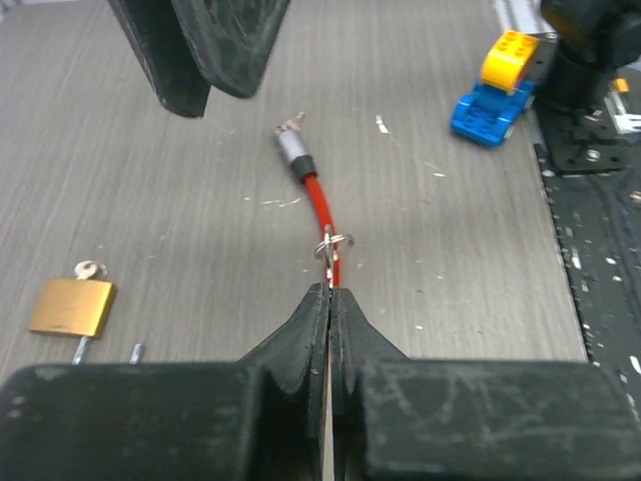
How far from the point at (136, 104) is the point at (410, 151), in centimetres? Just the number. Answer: 33.5
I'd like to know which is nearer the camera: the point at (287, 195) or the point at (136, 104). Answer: point at (287, 195)
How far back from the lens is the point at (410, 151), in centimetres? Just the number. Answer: 44.7
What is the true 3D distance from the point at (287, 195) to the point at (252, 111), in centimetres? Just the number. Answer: 12.9
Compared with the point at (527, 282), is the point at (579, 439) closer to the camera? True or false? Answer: true
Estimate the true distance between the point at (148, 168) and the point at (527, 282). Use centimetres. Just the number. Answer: 39.9
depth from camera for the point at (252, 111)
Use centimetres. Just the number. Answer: 50.1
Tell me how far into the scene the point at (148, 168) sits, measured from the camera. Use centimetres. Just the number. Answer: 47.9
